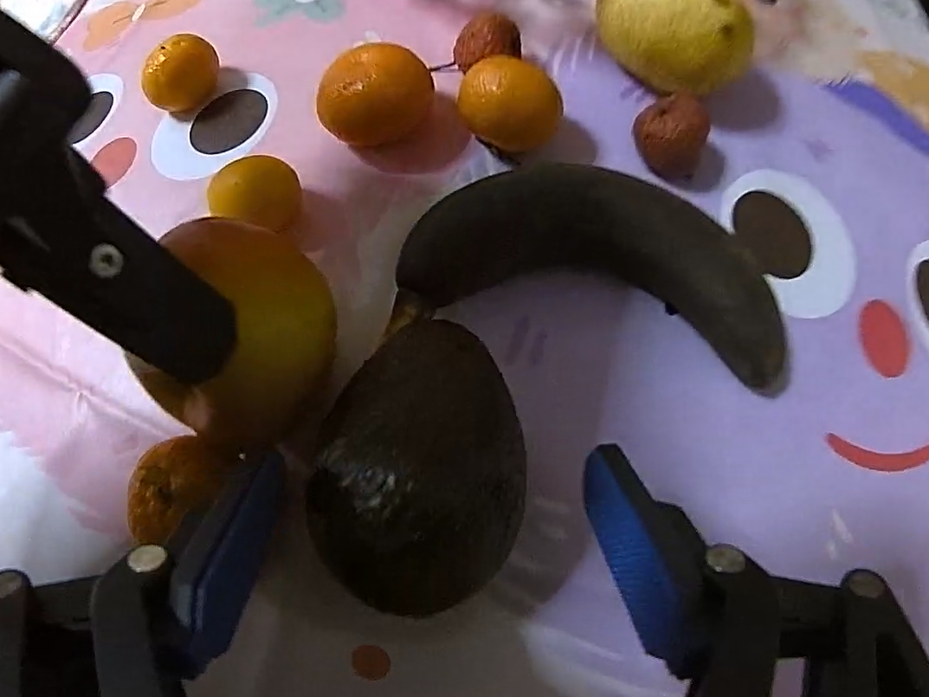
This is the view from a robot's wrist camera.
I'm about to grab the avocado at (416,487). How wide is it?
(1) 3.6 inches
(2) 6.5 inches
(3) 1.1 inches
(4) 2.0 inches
4
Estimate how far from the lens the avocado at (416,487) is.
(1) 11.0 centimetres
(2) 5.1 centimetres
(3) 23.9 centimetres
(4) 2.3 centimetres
1
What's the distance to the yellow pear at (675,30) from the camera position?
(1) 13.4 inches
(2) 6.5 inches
2
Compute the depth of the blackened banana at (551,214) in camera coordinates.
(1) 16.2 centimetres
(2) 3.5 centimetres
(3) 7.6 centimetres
1
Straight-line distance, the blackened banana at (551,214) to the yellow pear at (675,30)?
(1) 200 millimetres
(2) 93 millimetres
2
